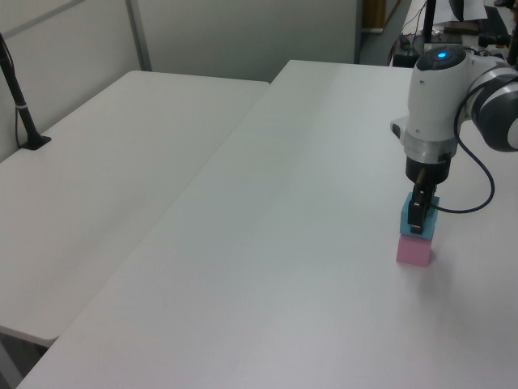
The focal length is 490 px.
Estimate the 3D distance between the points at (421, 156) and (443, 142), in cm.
4.3
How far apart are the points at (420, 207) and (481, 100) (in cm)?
21.6
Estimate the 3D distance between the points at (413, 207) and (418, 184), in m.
0.043
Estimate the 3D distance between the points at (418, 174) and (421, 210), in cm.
6.3
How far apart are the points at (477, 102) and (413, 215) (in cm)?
23.4
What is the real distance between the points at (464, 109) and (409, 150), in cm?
10.8
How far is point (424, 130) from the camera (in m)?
0.799
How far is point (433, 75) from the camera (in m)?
0.736
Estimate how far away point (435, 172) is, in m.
0.851
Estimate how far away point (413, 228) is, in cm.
94.3
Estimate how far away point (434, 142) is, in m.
0.803
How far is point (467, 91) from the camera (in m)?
0.777
